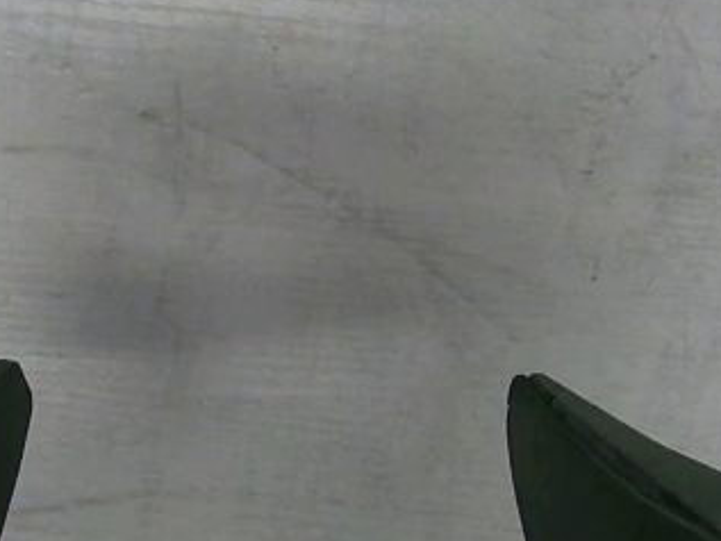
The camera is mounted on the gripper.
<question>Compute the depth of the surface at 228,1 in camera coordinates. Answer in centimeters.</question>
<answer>Estimated at 19.4 cm.</answer>
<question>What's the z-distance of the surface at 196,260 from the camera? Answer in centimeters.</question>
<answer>20.6 cm from the camera.</answer>
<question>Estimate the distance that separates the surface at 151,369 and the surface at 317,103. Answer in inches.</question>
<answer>About 2.9 in apart.</answer>
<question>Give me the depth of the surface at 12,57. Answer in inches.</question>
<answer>I'd say 7.5 in.</answer>
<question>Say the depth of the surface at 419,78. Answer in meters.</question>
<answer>The depth is 0.205 m.</answer>
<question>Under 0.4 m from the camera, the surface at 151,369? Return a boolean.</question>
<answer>True</answer>
